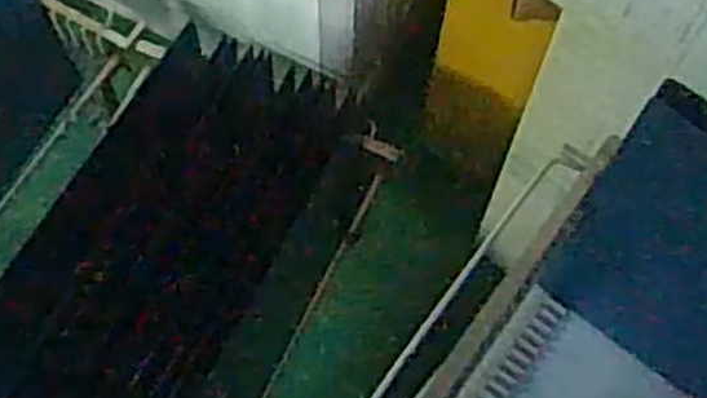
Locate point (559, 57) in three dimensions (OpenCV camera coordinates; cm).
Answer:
(20.4, -14.1, 99.1)

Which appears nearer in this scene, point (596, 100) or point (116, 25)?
point (596, 100)

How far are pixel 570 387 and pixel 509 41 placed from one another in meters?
0.581

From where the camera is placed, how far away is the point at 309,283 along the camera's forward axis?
150.7cm

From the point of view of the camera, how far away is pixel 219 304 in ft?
4.972

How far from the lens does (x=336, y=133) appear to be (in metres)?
1.457

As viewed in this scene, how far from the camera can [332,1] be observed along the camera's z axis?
151.1cm

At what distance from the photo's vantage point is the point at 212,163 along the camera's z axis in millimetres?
1506

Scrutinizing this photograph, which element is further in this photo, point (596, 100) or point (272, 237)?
point (272, 237)

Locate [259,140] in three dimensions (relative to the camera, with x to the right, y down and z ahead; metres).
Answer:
(-0.140, -0.087, 1.484)

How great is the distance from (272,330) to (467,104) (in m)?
0.474

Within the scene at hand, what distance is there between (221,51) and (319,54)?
23.2 centimetres

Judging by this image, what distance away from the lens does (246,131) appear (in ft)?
4.880

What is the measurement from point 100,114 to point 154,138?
0.209m

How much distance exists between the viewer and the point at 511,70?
1.493 metres

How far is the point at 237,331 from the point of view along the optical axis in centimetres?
150.5

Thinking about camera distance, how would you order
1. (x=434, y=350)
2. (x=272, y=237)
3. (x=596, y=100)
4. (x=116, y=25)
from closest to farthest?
(x=434, y=350) < (x=596, y=100) < (x=272, y=237) < (x=116, y=25)

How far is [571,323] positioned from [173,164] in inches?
26.71

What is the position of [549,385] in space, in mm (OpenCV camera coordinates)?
(216, 206, 1092)

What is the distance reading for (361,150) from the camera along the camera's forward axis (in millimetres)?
1517

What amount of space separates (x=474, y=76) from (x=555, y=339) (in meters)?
0.572

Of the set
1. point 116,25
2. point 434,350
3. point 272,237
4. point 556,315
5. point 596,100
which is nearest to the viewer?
point 434,350

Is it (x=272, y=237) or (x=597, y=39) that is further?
(x=272, y=237)
